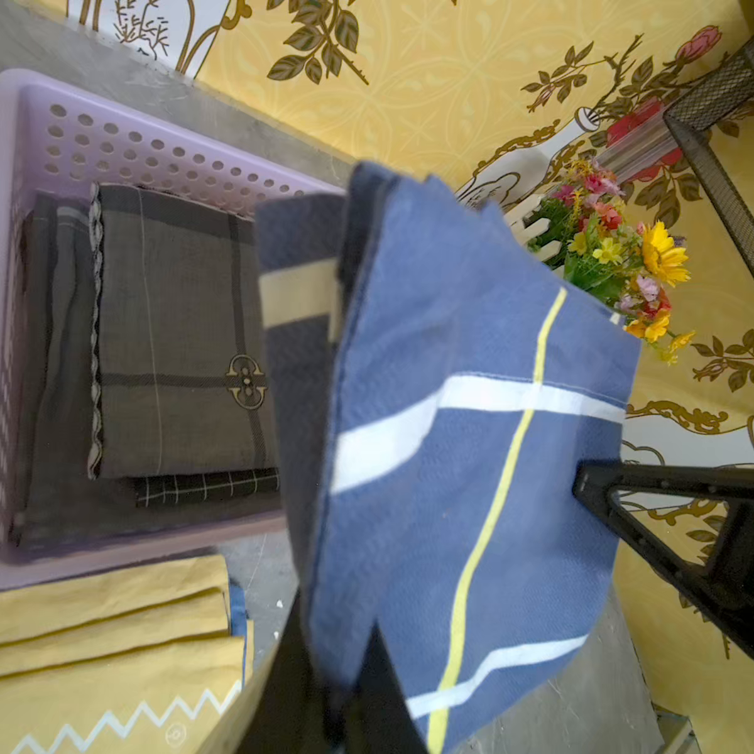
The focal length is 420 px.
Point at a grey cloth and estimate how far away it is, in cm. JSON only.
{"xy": [184, 406], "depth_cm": 26.3}
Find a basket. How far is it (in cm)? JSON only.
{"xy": [66, 139], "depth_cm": 27.4}
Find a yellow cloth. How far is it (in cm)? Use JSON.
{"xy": [109, 661], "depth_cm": 22.5}
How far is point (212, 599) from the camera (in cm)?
26.3
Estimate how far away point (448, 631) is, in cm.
14.4
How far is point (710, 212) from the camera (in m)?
0.596
